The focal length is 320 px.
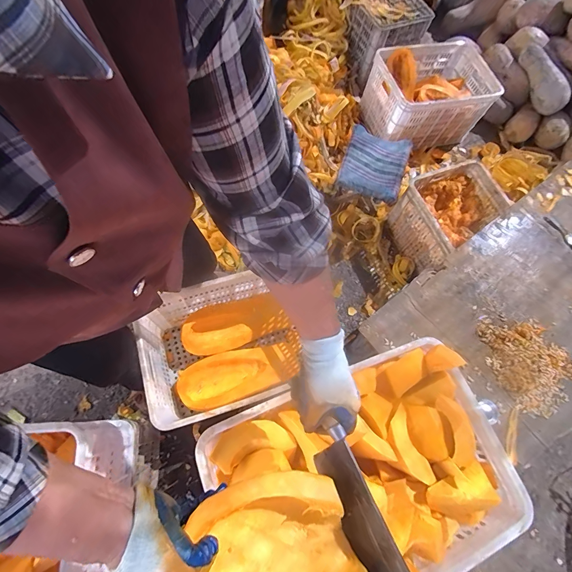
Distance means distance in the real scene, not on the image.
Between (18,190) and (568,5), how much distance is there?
2.502 metres

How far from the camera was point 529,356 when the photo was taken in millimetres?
946

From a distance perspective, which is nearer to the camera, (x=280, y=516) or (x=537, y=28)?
(x=280, y=516)

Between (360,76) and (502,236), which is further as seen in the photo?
(360,76)

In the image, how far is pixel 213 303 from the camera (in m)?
1.105

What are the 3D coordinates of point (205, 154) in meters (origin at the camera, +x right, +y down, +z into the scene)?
(-0.061, -0.100, 0.242)

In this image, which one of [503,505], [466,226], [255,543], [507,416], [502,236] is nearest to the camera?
[255,543]

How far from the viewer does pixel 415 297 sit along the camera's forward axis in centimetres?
101.3

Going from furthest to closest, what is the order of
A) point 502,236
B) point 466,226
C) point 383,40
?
point 383,40 > point 466,226 > point 502,236

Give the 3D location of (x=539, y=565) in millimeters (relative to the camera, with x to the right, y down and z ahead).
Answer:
(827, 911, 1039)

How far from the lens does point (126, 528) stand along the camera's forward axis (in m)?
0.288

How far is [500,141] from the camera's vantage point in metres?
1.719

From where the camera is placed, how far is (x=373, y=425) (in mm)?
579

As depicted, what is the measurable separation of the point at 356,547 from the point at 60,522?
32.6 cm

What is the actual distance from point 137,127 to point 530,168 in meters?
1.863

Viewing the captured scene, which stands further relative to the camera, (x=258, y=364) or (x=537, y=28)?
(x=537, y=28)

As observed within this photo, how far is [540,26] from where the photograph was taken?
5.217ft

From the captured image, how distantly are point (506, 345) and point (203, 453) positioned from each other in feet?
3.009

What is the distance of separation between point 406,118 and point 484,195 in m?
0.465

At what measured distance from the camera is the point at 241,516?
0.385m

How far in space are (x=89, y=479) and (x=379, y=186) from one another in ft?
3.825

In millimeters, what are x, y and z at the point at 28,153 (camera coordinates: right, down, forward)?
(-114, -59, 142)

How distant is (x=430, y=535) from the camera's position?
53.4 centimetres
